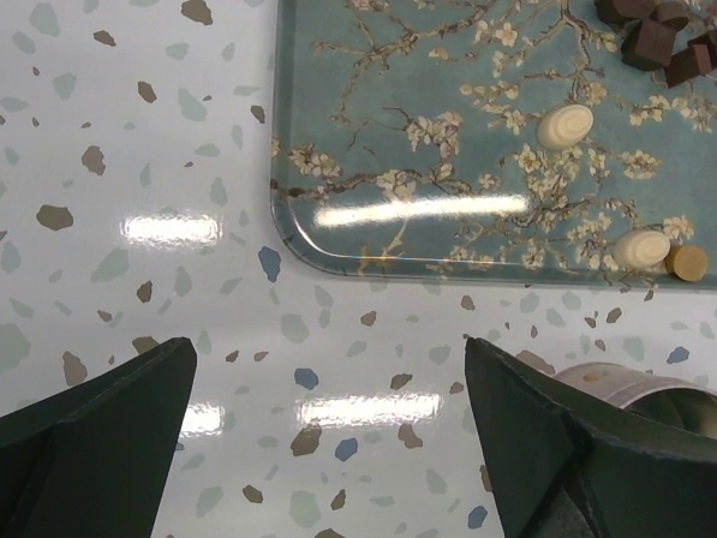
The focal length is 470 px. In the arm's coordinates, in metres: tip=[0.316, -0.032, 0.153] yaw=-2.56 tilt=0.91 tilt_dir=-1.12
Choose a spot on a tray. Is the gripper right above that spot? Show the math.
Tray: pixel (419, 82)
Where the gripper would land: (300, 322)
Error right in the image ≈ 0.074 m
Error up in the image ≈ 0.152 m
Image right, in the arm's axes = (cos(yaw), sin(yaw)) = (cos(-2.56), sin(-2.56)) = (-0.836, -0.549)
Image up, in the arm's axes = (-sin(yaw), cos(yaw)) = (0.549, -0.836)
Move = error right · image right + error up · image up = 0.074 · (-0.836, -0.549) + 0.152 · (0.549, -0.836) = (0.022, -0.168) m
New position = tip + move = (0.316, -0.032) + (0.022, -0.168) = (0.338, -0.200) m
Distance to move = √(0.022² + (-0.168)²) = 0.169 m
Lined up (within 0.02 m)? 0.169 ≥ 0.02, so no
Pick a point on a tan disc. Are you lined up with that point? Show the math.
Tan disc: pixel (686, 259)
Where the gripper would land: (300, 322)
Error right in the image ≈ 0.260 m
Error up in the image ≈ 0.040 m
Image right, in the arm's axes = (cos(yaw), sin(yaw)) = (cos(-2.56), sin(-2.56)) = (-0.836, -0.549)
Image up, in the arm's axes = (-sin(yaw), cos(yaw)) = (0.549, -0.836)
Move = error right · image right + error up · image up = 0.260 · (-0.836, -0.549) + 0.040 · (0.549, -0.836) = (-0.195, -0.176) m
New position = tip + move = (0.316, -0.032) + (-0.195, -0.176) = (0.121, -0.208) m
Distance to move = √((-0.195)² + (-0.176)²) = 0.263 m
Lined up (within 0.02 m)? 0.263 ≥ 0.02, so no
